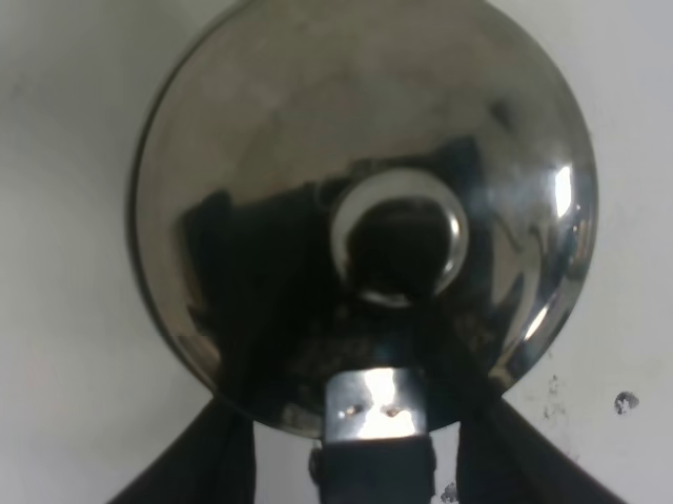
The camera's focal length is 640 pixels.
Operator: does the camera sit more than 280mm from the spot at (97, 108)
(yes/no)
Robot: No
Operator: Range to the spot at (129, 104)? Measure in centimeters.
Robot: 17.6cm
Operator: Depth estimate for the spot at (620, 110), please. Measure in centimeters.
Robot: 18.8cm
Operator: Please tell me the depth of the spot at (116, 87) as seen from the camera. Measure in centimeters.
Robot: 17.6cm
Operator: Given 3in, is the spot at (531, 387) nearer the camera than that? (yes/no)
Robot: No
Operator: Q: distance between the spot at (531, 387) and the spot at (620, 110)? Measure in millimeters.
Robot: 86mm
